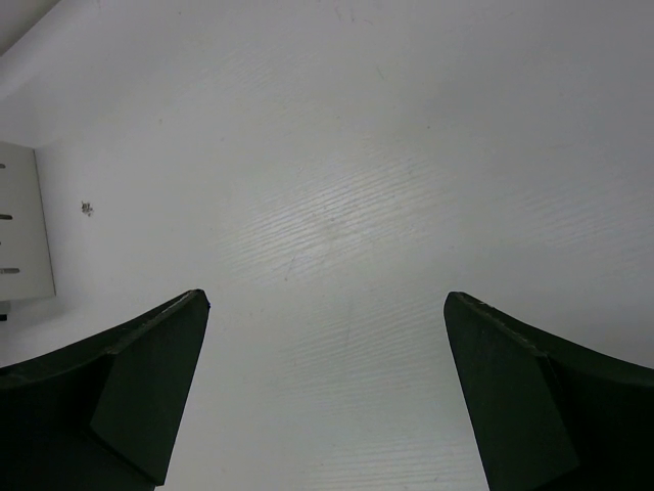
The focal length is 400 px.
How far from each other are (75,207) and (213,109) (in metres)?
0.218

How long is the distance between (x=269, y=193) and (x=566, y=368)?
288mm

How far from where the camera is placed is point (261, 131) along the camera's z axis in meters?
0.345

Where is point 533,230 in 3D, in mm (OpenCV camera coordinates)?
(133, -8, 252)

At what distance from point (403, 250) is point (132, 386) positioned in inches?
8.71

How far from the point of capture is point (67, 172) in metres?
0.463

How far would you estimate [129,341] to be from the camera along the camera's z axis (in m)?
0.096

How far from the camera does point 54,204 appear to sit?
1.550 ft

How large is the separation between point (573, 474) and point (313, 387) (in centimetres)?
26.1

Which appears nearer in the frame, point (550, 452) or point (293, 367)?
point (550, 452)

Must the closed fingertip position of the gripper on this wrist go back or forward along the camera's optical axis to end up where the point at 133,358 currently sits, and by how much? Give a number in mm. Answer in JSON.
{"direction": "back", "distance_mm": 54}

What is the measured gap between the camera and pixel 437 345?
0.907 ft

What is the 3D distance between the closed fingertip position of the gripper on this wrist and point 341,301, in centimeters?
16.2

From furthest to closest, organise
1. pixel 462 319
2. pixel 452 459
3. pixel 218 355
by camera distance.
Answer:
pixel 218 355 → pixel 452 459 → pixel 462 319

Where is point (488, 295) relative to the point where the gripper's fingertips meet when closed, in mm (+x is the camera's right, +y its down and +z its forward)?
(108, 13, 114)

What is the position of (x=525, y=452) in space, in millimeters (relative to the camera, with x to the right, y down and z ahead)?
(45, 46, 88)

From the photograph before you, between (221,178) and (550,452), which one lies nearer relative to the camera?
(550,452)

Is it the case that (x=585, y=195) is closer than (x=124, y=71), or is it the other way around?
(x=585, y=195)

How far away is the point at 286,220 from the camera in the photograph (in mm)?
332

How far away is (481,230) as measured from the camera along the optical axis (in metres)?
0.266

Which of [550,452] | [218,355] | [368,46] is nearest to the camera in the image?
[550,452]

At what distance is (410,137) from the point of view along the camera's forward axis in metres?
0.289

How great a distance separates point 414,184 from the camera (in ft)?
0.940

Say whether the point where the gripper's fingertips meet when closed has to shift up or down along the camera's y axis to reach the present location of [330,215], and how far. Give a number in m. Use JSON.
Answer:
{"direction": "up", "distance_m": 0.043}

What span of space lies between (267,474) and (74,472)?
300 millimetres

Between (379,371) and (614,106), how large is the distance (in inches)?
8.90

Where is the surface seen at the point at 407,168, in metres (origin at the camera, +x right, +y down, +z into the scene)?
(0.060, -0.054, 0.289)
